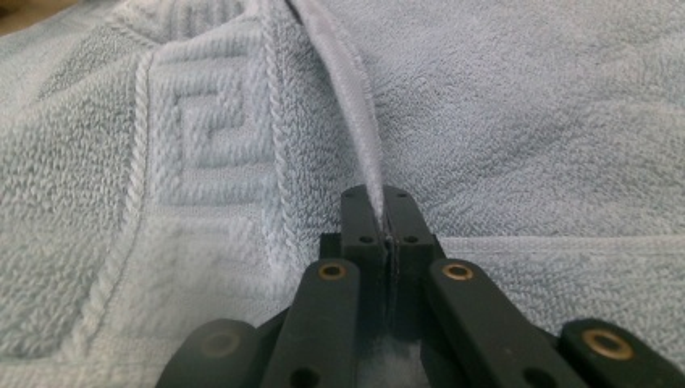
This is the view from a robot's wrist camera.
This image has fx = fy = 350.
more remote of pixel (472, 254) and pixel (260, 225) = Pixel (260, 225).
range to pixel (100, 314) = 5 inches.
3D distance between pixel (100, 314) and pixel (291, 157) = 4 inches.
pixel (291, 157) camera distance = 6 inches.
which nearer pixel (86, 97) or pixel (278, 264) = Pixel (278, 264).
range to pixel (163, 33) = 8 inches.
